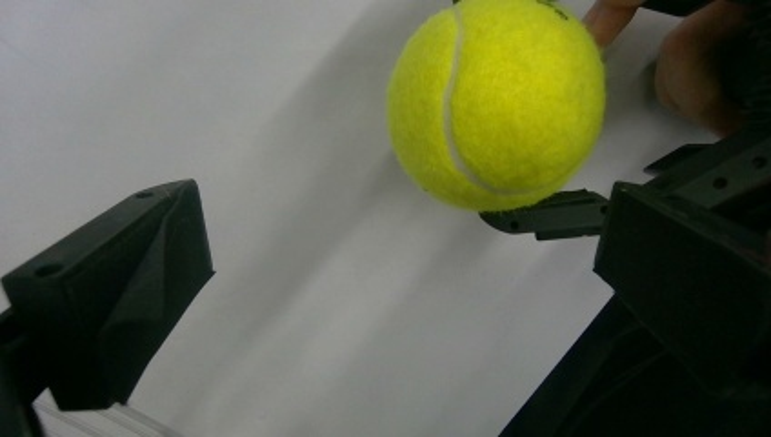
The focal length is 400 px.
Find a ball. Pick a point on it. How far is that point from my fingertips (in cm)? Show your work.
Where the fingertips would meet: pixel (403, 201), depth ≈ 10.8 cm
Ball: pixel (497, 102), depth ≈ 9.9 cm
Ahead = object depth − fingertip depth = 9.9 − 10.8 = -0.9 cm
Right of the fingertips ≈ 2.3 cm
Down from the fingertips ≈ -2.4 cm
Straight-line distance = √(ahead² + right² + down²) = √((-0.9)² + 2.3² + (-2.4)²) = 3.4 cm
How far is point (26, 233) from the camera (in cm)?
16.2
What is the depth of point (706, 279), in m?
0.066
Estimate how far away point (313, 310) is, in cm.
19.0
